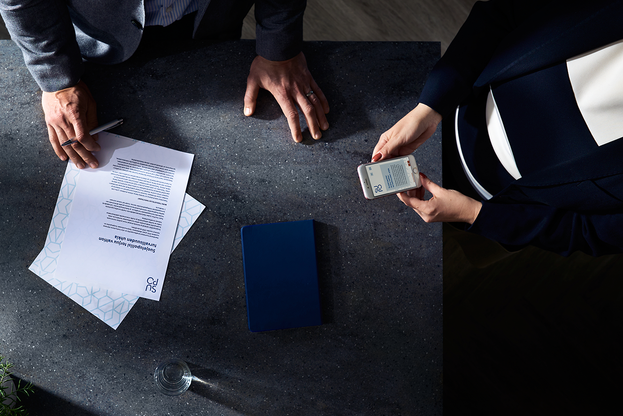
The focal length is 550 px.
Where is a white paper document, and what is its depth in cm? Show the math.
Position in the image: (124, 218)
Edge pixels: (98, 288), (152, 144)
Span in the image = √((152 − 98)² + (288 − 144)²) = 154 px
Physical span ≈ 29.9 cm
Distance from the camera = focal length × physical span / span in the image = 550 × 29.9 / 154 = 106.8 cm
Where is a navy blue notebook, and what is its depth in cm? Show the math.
Position in the image: (281, 275)
Edge pixels: (278, 223), (283, 327)
Span in the image = √((283 − 278)² + (327 − 223)²) = 104 px
Physical span ≈ 20.4 cm
Distance from the camera = focal length × physical span / span in the image = 550 × 20.4 / 104 = 107.9 cm
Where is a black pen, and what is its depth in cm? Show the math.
Position in the image: (96, 130)
Edge pixels: (60, 145), (124, 119)
Span in the image = √((124 − 60)² + (145 − 119)²) = 69 px
Physical span ≈ 13.4 cm
Distance from the camera = focal length × physical span / span in the image = 550 × 13.4 / 69 = 106.8 cm
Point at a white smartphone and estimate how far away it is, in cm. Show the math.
Position in the image: (389, 176)
Edge pixels: (359, 182), (417, 171)
Span in the image = √((417 − 359)² + (182 − 171)²) = 59 px
Physical span ≈ 11.1 cm
Distance from the camera = focal length × physical span / span in the image = 550 × 11.1 / 59 = 103.5 cm
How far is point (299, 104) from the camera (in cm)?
108.2
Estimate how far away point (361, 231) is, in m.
1.09
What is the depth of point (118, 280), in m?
1.06
